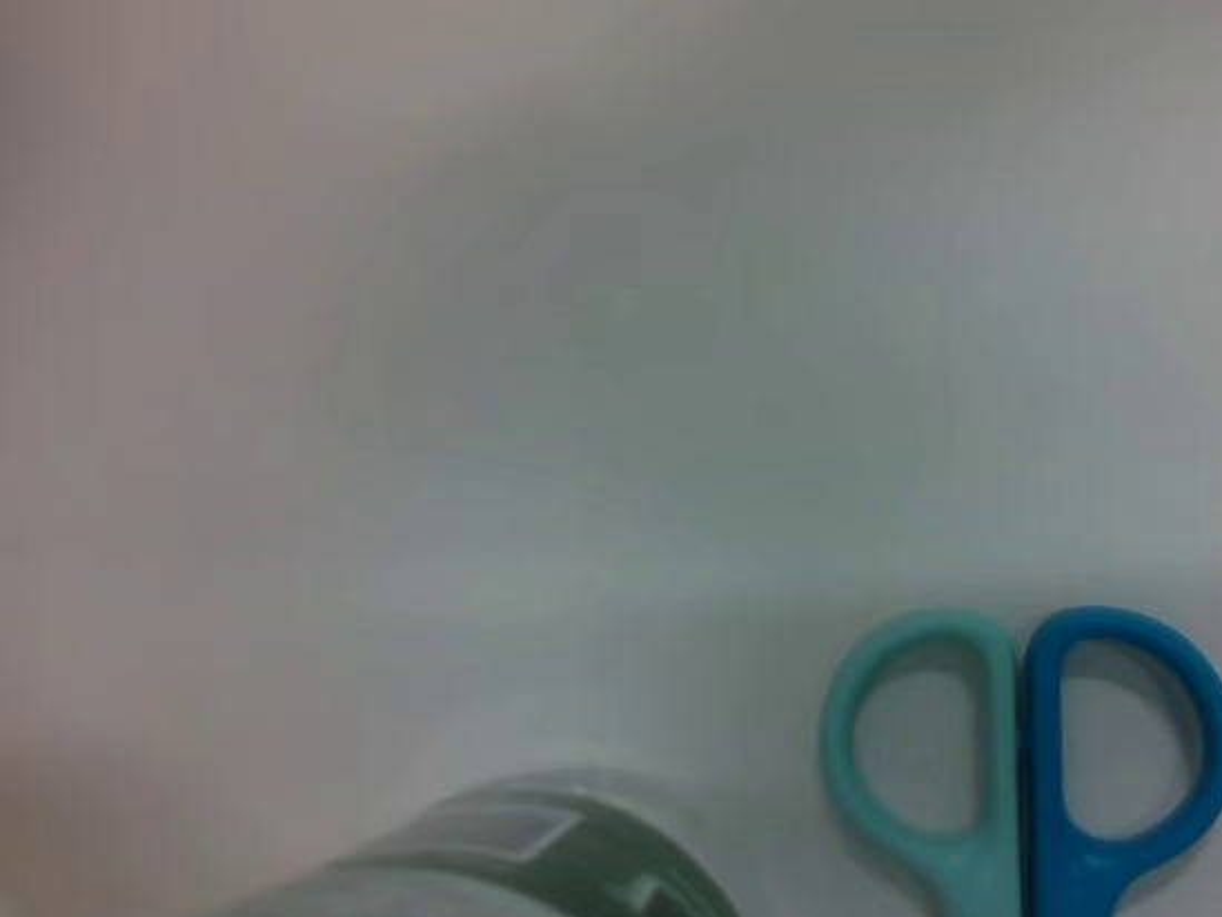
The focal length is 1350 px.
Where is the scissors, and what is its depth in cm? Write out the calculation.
Position in the image: (1027, 889)
Edge pixels: (864, 837), (1200, 837)
Apparent size = 1200 - 864 = 336 px
Real size ≈ 4.3 cm
Distance from the camera = focal length × real size / apparent size = 1350 × 4.3 / 336 = 17.3 cm
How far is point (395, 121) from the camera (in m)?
0.200
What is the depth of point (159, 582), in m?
0.199
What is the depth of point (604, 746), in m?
0.192
